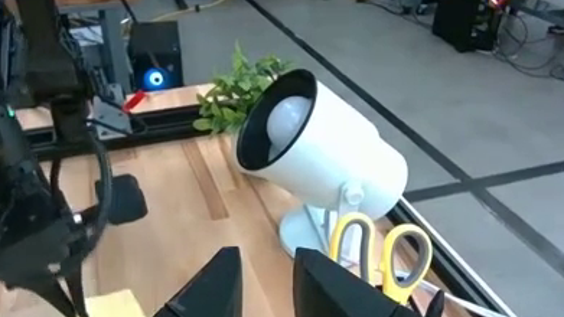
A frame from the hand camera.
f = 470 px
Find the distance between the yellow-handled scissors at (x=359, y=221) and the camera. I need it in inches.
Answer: 13.4 inches
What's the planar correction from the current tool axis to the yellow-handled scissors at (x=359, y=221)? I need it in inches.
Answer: right by 3.2 inches and down by 3.3 inches
